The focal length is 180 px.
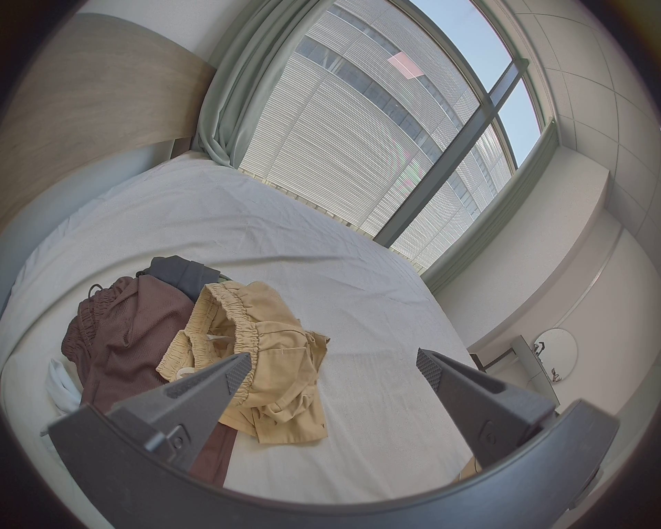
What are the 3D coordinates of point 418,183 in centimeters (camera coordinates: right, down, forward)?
(76.7, -70.0, 136.1)

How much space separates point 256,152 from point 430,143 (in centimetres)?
131.0

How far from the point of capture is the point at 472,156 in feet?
3.815

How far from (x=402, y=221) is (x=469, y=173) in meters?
0.825

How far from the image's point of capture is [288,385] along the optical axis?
193mm

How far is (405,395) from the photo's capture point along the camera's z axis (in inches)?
16.89

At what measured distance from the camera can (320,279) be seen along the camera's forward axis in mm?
617

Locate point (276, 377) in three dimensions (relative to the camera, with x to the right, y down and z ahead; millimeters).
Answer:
(-63, 137, 190)

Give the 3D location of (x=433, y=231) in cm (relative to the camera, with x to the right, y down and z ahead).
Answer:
(104.7, -33.0, 161.4)

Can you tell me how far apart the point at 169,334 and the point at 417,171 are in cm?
170.1

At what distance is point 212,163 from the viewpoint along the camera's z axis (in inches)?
30.16

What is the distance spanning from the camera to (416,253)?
1.744m

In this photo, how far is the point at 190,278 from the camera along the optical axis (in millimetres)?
285

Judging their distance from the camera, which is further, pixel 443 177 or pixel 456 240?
pixel 456 240

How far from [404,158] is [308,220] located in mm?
935

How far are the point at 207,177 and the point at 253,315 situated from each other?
780 millimetres

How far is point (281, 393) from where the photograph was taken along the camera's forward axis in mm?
189

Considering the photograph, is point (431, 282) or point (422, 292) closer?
point (422, 292)

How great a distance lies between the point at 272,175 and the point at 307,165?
0.825 ft

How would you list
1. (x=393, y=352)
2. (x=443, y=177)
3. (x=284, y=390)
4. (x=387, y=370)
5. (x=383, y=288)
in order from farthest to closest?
(x=443, y=177), (x=383, y=288), (x=393, y=352), (x=387, y=370), (x=284, y=390)

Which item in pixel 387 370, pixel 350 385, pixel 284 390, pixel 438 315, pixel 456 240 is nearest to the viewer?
pixel 284 390

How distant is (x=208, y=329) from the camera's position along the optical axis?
0.860 feet

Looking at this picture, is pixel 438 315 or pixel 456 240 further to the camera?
pixel 456 240
